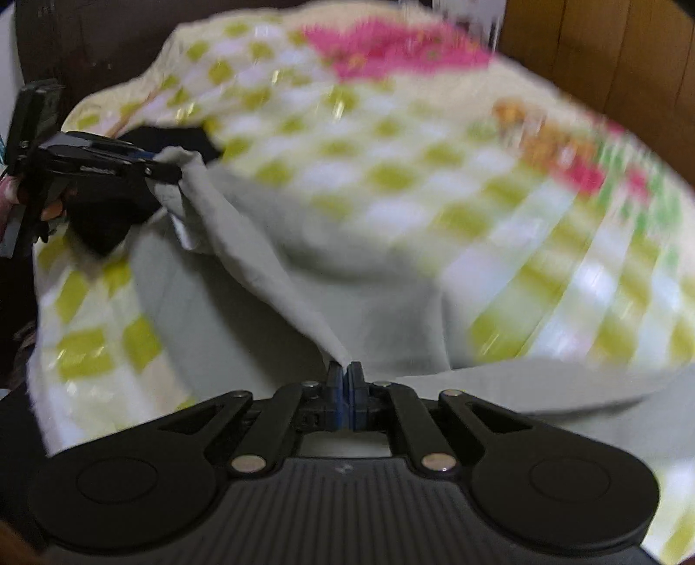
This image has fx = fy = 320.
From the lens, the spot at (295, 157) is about 414mm away.
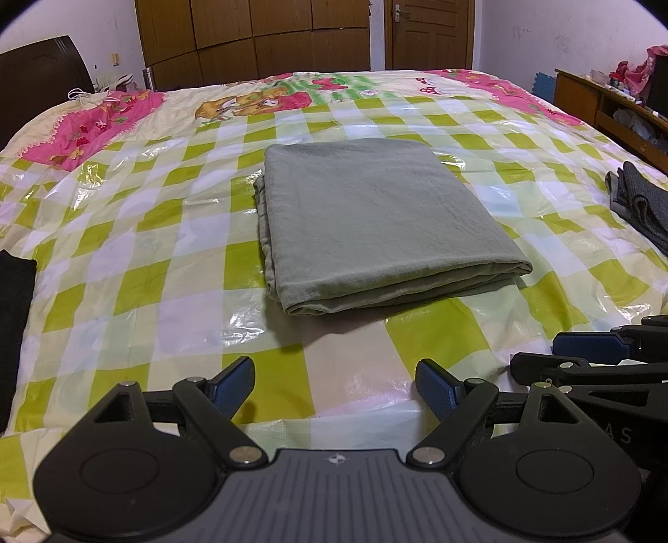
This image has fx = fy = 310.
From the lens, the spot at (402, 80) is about 761mm away.
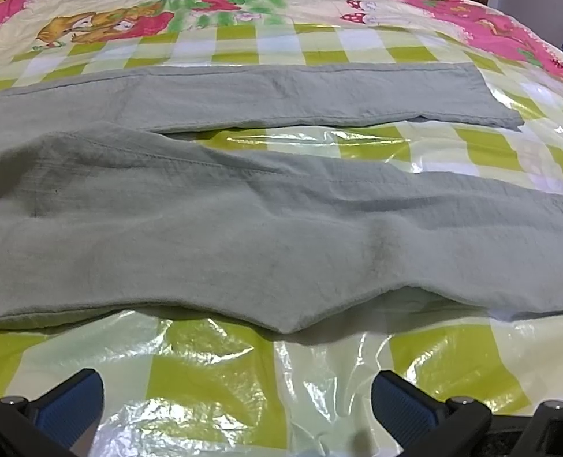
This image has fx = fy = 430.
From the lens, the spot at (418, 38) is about 563mm away.
